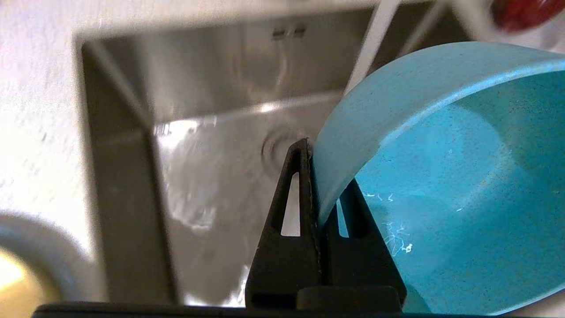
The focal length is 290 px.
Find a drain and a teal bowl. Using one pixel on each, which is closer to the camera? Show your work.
Drain: pixel (283, 136), depth ≈ 51.8 cm
Teal bowl: pixel (446, 127), depth ≈ 14.0 cm
Depths: 14.0 < 51.8
Closer to the camera: teal bowl
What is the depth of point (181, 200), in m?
0.458
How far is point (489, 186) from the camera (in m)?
0.141
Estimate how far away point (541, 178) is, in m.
0.126
